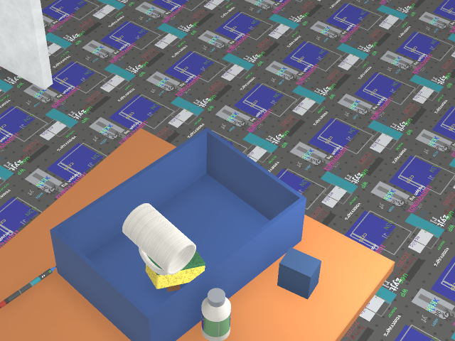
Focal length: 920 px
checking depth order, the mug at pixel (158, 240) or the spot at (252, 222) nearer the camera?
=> mug at pixel (158, 240)
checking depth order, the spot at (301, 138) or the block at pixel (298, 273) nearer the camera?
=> block at pixel (298, 273)
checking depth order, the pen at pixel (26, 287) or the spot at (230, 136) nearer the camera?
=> pen at pixel (26, 287)
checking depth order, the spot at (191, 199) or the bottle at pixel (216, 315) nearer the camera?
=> bottle at pixel (216, 315)
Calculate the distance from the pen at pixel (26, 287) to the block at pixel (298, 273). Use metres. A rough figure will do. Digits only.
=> 0.5
